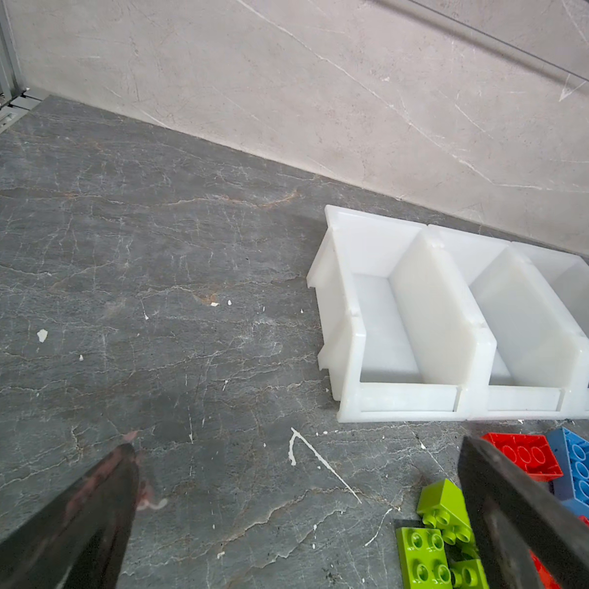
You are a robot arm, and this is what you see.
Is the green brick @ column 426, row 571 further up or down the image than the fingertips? down
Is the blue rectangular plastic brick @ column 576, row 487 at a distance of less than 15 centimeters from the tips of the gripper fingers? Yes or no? no
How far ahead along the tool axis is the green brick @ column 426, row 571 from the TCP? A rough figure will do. about 5 centimeters
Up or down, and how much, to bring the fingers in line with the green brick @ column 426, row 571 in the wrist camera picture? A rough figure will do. down by 17 centimeters
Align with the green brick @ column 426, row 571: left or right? right
